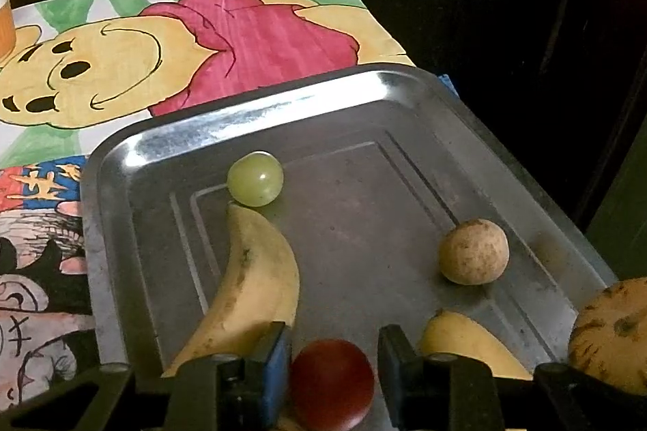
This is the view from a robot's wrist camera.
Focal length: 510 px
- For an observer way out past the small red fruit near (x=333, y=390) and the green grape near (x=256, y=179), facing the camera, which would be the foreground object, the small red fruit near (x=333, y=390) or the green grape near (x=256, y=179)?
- The green grape
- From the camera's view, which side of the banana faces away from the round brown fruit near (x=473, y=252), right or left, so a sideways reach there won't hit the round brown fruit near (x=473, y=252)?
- Left
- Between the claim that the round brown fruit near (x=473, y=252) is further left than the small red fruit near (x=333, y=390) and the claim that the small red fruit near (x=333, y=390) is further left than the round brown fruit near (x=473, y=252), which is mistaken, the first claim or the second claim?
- The first claim
